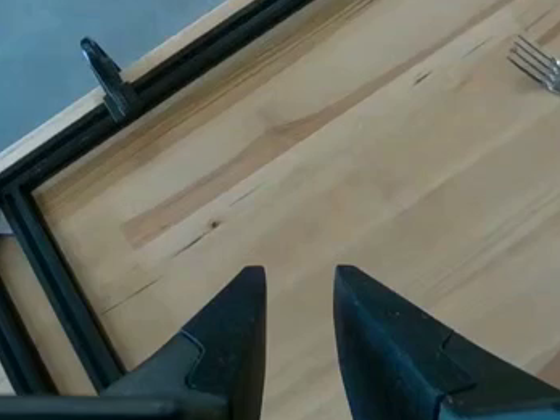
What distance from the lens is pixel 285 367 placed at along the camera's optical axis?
385mm

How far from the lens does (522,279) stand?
37.9 centimetres

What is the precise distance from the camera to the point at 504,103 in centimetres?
40.3

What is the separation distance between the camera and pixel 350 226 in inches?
15.69

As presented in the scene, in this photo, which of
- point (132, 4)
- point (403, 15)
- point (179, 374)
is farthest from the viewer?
point (132, 4)

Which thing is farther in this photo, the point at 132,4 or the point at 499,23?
the point at 132,4

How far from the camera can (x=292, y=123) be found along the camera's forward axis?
0.418 meters

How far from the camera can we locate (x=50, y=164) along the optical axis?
422 mm

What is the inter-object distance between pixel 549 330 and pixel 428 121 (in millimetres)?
173

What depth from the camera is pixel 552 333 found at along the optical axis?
0.371 metres

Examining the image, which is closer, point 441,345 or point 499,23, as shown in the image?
point 441,345

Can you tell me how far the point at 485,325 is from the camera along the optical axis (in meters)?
0.376

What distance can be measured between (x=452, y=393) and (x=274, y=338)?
0.338 m

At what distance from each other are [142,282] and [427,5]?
1.047 feet

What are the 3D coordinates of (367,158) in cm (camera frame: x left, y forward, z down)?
(-6.7, 40.6, -4.0)

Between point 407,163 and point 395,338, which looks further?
point 407,163

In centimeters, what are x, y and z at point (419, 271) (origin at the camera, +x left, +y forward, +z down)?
(-10.2, 38.7, 4.5)

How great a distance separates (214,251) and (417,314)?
0.331 metres

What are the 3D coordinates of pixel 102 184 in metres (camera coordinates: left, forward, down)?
(0.148, 0.426, -0.021)

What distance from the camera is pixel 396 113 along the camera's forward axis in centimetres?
41.0

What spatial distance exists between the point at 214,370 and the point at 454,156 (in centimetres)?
36.9

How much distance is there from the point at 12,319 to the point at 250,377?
390 mm

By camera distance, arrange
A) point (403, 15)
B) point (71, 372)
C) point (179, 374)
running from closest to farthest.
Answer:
1. point (179, 374)
2. point (71, 372)
3. point (403, 15)
